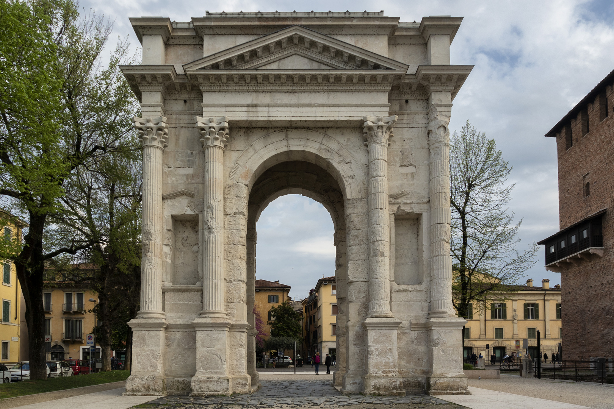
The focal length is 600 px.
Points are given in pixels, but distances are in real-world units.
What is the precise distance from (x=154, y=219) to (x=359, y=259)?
22.2 ft

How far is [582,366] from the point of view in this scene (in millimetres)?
36406

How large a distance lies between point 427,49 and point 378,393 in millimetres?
11712

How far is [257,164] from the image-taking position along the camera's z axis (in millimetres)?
20062

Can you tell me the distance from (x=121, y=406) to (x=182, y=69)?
434 inches

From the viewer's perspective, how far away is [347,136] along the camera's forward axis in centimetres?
2030

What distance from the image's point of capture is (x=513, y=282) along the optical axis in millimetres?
32531

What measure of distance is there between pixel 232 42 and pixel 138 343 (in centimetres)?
1049

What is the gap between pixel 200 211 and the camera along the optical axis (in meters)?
19.8

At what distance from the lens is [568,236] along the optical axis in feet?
125

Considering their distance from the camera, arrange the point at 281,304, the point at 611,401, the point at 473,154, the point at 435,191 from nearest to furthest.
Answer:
the point at 611,401, the point at 435,191, the point at 473,154, the point at 281,304

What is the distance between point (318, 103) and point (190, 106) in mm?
4422

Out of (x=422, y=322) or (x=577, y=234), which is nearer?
(x=422, y=322)

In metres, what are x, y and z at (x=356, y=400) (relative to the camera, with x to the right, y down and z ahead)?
(1.36, 5.44, 16.53)

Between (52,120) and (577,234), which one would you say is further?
(577,234)

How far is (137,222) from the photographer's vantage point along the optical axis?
2700 cm

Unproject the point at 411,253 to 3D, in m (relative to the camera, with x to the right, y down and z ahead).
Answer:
(3.52, 1.66, 20.14)

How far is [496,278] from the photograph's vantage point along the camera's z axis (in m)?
32.4

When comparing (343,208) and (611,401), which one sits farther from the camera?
(343,208)

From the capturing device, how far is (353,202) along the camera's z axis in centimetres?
1991

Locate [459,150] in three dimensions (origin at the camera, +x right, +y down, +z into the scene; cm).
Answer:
(849, -300, 3306)

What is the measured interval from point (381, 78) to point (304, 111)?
275 cm

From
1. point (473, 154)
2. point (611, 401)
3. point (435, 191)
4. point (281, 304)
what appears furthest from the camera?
point (281, 304)
